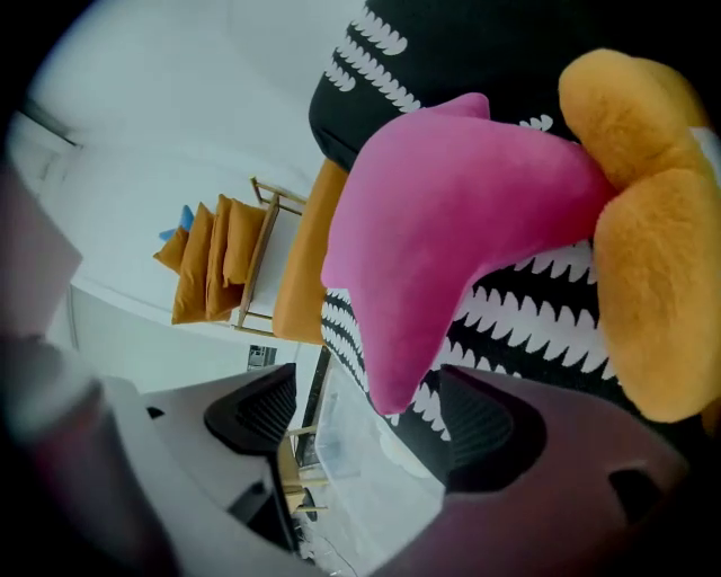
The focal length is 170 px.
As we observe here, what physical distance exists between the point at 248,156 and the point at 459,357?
1.112 meters

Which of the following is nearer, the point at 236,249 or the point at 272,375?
the point at 272,375

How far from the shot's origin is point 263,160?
0.679 metres

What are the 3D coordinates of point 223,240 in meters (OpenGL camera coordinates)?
(-0.595, 0.191, -0.594)

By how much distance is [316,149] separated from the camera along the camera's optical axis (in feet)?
1.833

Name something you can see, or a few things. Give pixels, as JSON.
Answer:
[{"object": "flower", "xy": [658, 282]}, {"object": "star", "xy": [452, 215]}]

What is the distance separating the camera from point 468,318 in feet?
0.547

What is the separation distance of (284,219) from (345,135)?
2.412 feet

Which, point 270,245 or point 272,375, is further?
point 270,245

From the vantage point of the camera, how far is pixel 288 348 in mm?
1146

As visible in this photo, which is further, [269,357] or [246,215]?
[269,357]

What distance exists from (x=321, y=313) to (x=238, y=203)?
0.589 metres

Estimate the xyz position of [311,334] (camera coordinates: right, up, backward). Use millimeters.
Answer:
(-152, -145, -480)

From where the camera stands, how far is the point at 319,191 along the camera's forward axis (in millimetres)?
442

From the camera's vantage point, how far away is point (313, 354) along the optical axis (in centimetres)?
123.9

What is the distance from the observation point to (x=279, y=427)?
0.203ft

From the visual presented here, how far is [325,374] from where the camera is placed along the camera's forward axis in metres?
1.305

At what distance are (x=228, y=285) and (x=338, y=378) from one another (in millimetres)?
630
